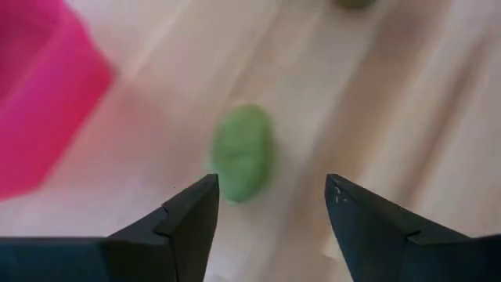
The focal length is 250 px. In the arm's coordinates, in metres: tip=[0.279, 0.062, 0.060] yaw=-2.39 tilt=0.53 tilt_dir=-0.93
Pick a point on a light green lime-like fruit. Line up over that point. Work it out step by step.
Light green lime-like fruit: at (243, 150)
Going straight down, the gripper lands at: (263, 187)
Gap right in the picture ≈ -0.013 m
Gap up in the picture ≈ 0.021 m
Picture right, in the arm's axes = (cos(yaw), sin(yaw)) = (cos(-2.39), sin(-2.39)) = (-0.731, -0.683)
Picture up, in the arm's axes = (-sin(yaw), cos(yaw)) = (0.683, -0.731)
Move = gap right × picture right + gap up × picture up = -0.013 × (-0.731, -0.683) + 0.021 × (0.683, -0.731) = (0.024, -0.006) m
Target = tip + move = (0.279, 0.062) + (0.024, -0.006) = (0.303, 0.056) m
Distance to move = √(0.024² + (-0.006)²) = 0.025 m
Lined up before the move (within 0.02 m)? 0.025 ≥ 0.02, so no
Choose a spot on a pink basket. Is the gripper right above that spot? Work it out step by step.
Pink basket: at (56, 73)
Going straight down, the gripper lands at: (263, 187)
Gap right in the picture ≈ -0.112 m
Gap up in the picture ≈ 0.058 m
Picture right, in the arm's axes = (cos(yaw), sin(yaw)) = (cos(-2.39), sin(-2.39)) = (-0.731, -0.683)
Picture up, in the arm's axes = (-sin(yaw), cos(yaw)) = (0.683, -0.731)
Move = gap right × picture right + gap up × picture up = -0.112 × (-0.731, -0.683) + 0.058 × (0.683, -0.731) = (0.121, 0.034) m
Target = tip + move = (0.279, 0.062) + (0.121, 0.034) = (0.400, 0.096) m
Distance to move = √(0.121² + 0.034²) = 0.126 m
Lined up (within 0.02 m)? 0.126 ≥ 0.02, so no
